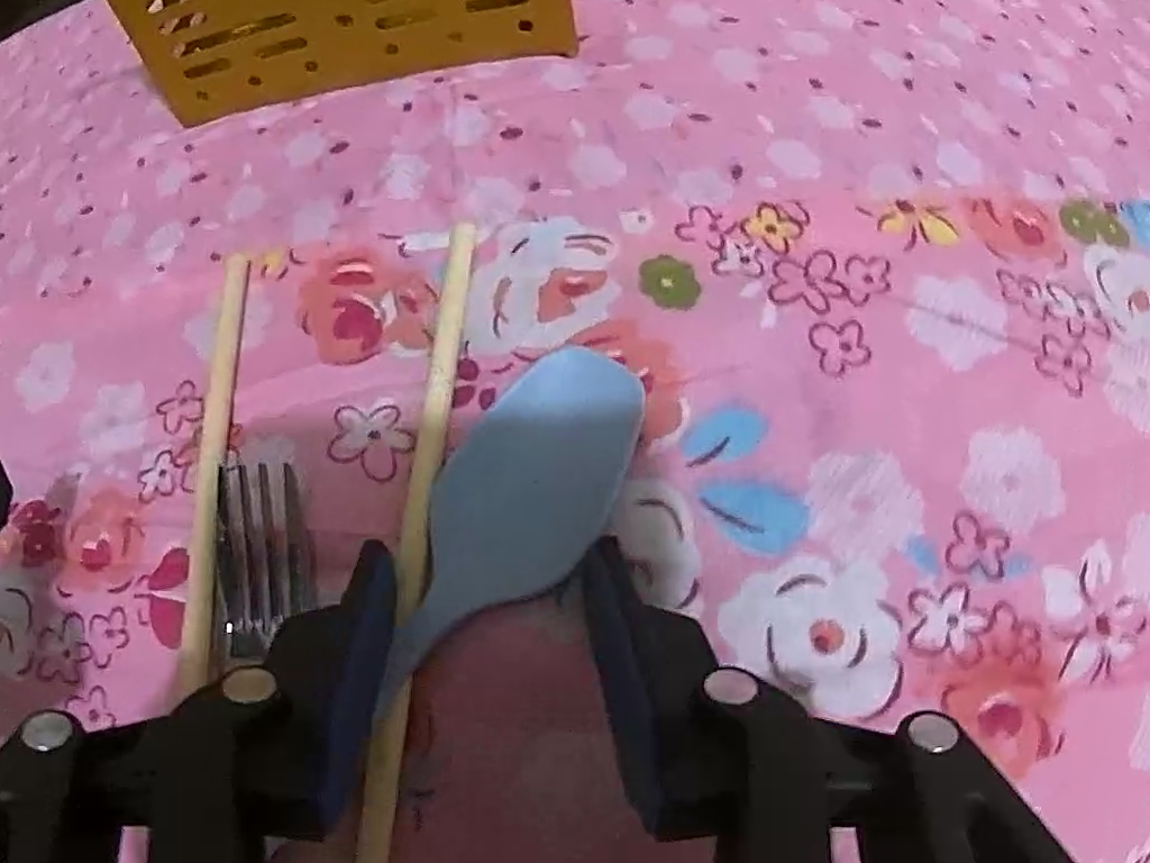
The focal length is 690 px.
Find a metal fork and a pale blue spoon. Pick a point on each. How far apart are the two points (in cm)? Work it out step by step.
Metal fork: at (262, 533), depth ≈ 13.8 cm
Pale blue spoon: at (525, 498), depth ≈ 13.1 cm
Difference in the image plane ≈ 5.5 cm
Depth difference = 13.8 - 13.1 = 0.7 cm
Distance = sqrt(difference in the image plane^2 + depth difference^2) = sqrt(5.5^2 + 0.7^2) = 5.5 cm
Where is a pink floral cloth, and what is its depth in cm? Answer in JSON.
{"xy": [986, 280], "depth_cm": 13.4}
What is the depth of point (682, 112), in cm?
17.9
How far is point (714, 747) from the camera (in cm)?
6.9
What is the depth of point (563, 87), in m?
0.20
